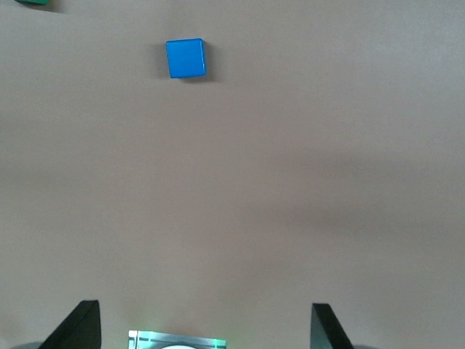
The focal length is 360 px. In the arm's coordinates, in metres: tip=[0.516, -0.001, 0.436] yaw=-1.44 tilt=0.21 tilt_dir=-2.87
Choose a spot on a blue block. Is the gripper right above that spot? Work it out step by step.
Blue block: at (187, 60)
Spot straight below the gripper: (215, 132)
Gap right in the image: about -0.037 m
Gap up in the image: about 0.111 m
Image right, in the arm's axes = (cos(yaw), sin(yaw)) = (cos(-1.44), sin(-1.44)) = (0.130, -0.991)
Image up, in the arm's axes = (-sin(yaw), cos(yaw)) = (0.991, 0.130)
Move = gap right * image right + gap up * image up = -0.037 * (0.130, -0.991) + 0.111 * (0.991, 0.130) = (0.105, 0.051) m
Target = tip + move = (0.516, -0.001) + (0.105, 0.051) = (0.621, 0.050) m
Length of the move = sqrt(0.105^2 + 0.051^2) = 0.117 m
Lined up (within 0.02 m)? 0.117 >= 0.02, so no
